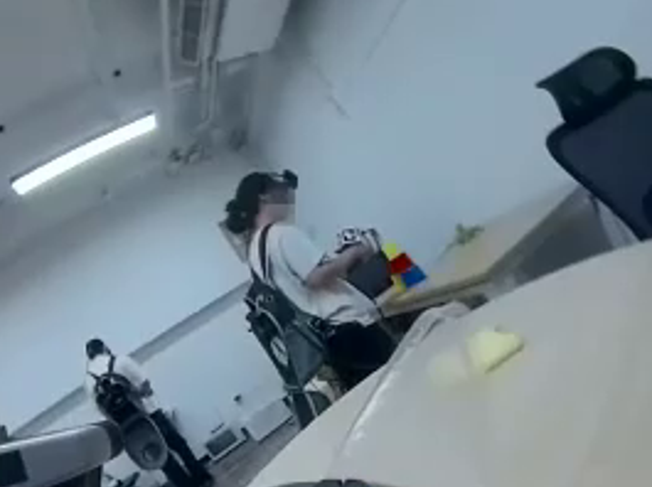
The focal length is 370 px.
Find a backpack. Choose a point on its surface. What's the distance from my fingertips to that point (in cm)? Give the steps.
Where the fingertips would meet: at (313, 469), depth: about 10.7 cm
Backpack: at (291, 335), depth: about 133.3 cm
Ahead = object depth - fingertip depth = 133.3 - 10.7 = 122.6 cm
Right of the fingertips: about -15.7 cm
Down from the fingertips: about 9.3 cm
Total distance = sqrt(ahead^2 + right^2 + down^2) = sqrt(122.6^2 + (-15.7)^2 + 9.3^2) = 124.0 cm
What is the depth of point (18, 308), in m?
3.083
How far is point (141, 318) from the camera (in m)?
3.556
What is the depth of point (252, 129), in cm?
407.0
